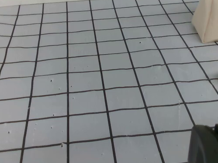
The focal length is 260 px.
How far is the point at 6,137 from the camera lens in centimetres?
30.8

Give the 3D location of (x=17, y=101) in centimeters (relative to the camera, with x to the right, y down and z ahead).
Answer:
(-12.1, 2.7, 35.2)

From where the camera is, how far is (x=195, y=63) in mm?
403

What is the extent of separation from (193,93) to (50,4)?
1.242 feet

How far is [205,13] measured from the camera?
0.423 meters

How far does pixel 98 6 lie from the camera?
56.5 centimetres

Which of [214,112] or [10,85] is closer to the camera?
[214,112]

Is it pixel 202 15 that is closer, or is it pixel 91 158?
pixel 91 158

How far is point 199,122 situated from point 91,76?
6.31 inches

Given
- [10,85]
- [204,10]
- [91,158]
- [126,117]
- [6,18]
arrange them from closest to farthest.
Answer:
[91,158] < [126,117] < [10,85] < [204,10] < [6,18]

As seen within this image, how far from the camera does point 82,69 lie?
400 mm

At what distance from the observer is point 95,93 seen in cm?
35.9

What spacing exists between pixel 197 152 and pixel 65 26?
44.0 cm

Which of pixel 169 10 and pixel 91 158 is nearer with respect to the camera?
pixel 91 158

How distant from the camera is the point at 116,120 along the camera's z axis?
1.059 ft

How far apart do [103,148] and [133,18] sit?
30.6 cm

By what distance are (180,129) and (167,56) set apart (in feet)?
0.485

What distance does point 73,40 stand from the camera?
1.529ft

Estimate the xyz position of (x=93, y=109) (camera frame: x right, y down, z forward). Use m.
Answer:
(-0.020, 0.037, 0.336)

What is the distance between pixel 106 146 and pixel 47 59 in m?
0.193

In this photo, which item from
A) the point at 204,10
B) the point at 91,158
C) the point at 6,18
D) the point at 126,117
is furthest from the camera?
the point at 6,18

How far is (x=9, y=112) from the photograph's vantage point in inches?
13.30

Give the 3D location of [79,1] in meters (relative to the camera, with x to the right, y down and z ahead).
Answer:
(-0.066, -0.179, 0.587)
